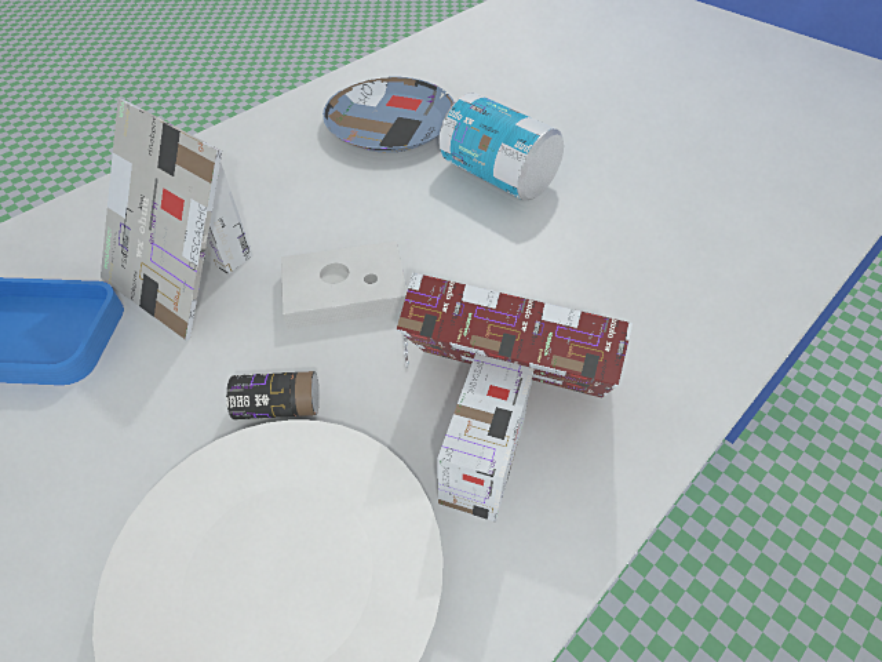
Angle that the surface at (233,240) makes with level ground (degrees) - 90°
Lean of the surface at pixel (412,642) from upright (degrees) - 71°
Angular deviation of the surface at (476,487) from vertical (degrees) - 0°
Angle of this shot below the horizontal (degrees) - 51°
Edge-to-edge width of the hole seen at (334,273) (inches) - 1.0 inches
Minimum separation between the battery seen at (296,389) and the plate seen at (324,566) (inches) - 0.3 inches
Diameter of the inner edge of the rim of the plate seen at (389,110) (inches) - 5.9 inches
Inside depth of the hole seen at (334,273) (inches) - 0.3 inches
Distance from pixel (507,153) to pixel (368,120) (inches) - 8.5 inches
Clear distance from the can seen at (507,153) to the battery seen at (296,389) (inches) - 10.6 inches
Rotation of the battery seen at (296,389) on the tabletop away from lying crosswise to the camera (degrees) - 3°
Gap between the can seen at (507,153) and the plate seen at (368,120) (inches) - 1.0 inches
